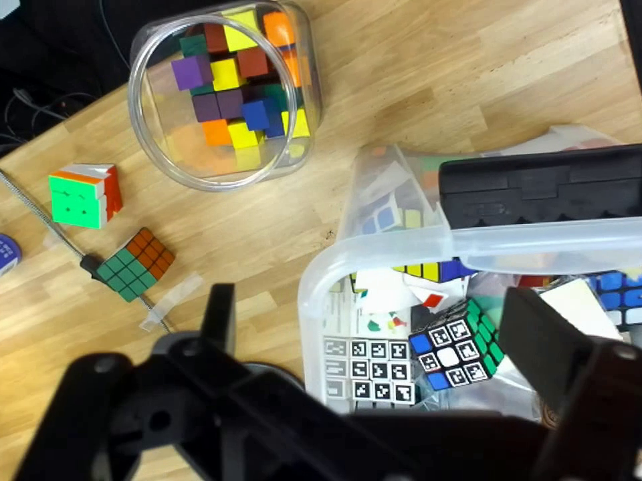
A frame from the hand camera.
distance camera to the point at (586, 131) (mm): 475
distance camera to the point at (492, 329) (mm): 449
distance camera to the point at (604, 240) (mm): 251
